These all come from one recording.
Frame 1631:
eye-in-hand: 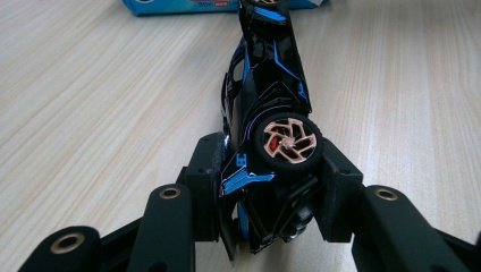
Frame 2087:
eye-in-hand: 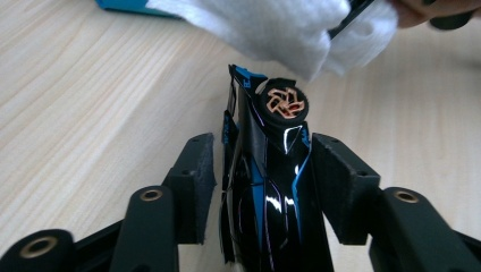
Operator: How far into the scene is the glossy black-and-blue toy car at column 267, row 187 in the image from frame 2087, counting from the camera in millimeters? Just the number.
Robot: 81
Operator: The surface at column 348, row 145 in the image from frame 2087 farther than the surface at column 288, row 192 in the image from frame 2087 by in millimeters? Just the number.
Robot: 96
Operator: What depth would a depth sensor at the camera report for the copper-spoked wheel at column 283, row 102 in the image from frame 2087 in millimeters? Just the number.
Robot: 92
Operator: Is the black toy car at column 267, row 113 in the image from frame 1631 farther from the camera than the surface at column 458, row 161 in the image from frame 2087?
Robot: No
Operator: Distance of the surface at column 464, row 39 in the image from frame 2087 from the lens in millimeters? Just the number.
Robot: 255
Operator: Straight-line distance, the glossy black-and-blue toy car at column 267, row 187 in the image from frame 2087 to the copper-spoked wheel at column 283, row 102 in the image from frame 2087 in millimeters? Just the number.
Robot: 32
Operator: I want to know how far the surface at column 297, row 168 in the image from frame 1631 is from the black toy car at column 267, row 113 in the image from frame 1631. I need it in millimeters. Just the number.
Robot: 21
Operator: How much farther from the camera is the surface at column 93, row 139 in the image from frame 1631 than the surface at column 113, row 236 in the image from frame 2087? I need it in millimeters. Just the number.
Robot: 105
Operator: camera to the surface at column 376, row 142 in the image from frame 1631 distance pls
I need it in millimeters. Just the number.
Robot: 149
